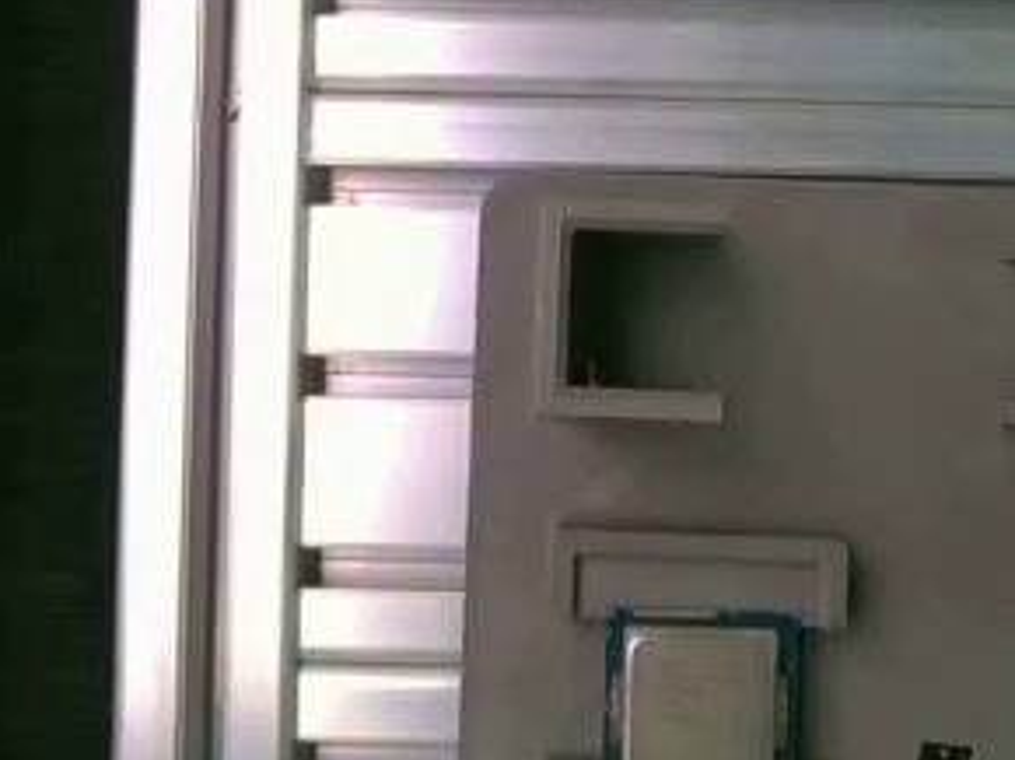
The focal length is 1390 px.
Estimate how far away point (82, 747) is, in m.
1.130
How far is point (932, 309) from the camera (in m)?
0.284
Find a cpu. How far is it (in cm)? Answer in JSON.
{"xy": [701, 709], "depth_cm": 26.7}
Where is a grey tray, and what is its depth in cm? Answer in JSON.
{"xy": [957, 544], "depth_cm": 28.3}
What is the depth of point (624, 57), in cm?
29.4
